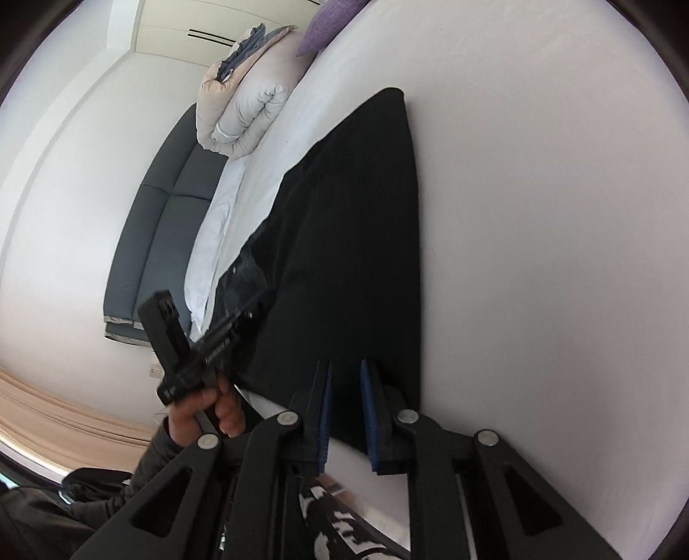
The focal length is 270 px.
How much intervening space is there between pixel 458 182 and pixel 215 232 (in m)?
1.31

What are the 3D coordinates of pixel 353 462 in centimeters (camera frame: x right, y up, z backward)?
(0.5, -10.2, -14.7)

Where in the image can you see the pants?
[353,241]

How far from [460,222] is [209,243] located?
1.33m

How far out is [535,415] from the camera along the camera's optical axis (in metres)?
0.07

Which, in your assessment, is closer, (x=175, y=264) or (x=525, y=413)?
(x=525, y=413)

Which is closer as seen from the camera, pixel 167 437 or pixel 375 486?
pixel 375 486

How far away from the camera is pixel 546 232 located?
0.09 metres

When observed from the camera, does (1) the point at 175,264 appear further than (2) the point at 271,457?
Yes

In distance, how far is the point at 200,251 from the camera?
122.5 cm

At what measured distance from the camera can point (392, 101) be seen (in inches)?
6.52

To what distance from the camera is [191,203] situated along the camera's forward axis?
1539 mm

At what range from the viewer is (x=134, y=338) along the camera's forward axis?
4.119 feet

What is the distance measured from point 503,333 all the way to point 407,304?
52 mm

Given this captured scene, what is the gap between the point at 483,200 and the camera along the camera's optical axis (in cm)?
11.7

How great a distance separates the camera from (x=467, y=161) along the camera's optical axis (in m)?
0.13

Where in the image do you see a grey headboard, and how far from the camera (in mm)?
(164, 241), 1430 mm

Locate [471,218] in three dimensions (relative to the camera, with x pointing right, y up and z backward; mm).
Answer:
(64, 42, -122)

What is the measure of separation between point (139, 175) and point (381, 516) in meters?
2.39
